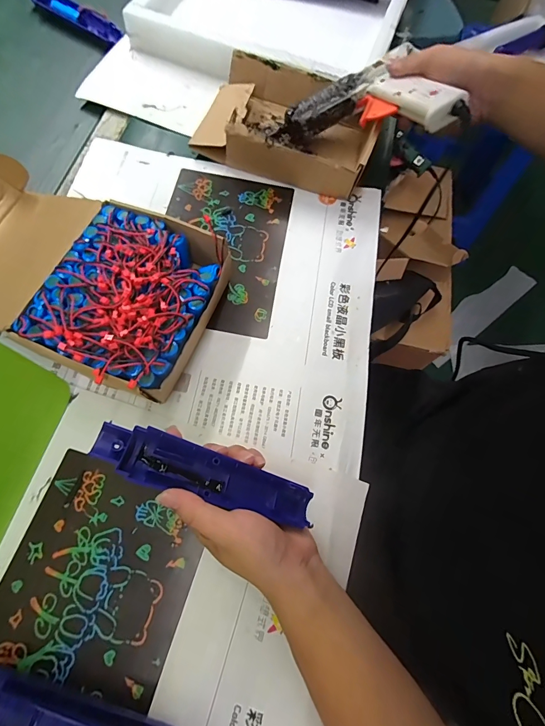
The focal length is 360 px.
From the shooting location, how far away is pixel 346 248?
1.411 feet

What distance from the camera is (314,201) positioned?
0.459 meters

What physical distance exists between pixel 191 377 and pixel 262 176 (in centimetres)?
27.7

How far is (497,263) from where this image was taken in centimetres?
133.2

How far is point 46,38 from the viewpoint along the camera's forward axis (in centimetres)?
53.2

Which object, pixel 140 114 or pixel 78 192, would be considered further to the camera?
pixel 140 114

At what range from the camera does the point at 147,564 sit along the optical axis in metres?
0.303

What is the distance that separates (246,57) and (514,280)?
1.197 metres

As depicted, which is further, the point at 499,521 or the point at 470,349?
the point at 470,349

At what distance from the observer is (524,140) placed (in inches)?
15.41

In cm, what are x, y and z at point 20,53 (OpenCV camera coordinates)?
(-36.3, -44.7, 52.6)

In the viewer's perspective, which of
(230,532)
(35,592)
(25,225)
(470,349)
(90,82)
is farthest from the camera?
(470,349)

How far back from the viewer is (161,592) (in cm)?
29.7

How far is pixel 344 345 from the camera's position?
385 mm

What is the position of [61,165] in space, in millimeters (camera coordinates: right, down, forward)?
(-261, -244, 449)

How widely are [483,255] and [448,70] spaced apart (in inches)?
44.32

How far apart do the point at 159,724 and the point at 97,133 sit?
0.605 metres

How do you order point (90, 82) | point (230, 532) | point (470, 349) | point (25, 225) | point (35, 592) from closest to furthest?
point (230, 532) < point (35, 592) < point (25, 225) < point (90, 82) < point (470, 349)

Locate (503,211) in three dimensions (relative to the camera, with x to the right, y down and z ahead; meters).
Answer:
(0.777, -0.511, 1.226)

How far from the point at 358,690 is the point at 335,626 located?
0.038m

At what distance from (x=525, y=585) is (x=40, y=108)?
2.625 feet

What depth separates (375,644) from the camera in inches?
10.65

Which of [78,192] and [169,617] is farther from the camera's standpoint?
[78,192]
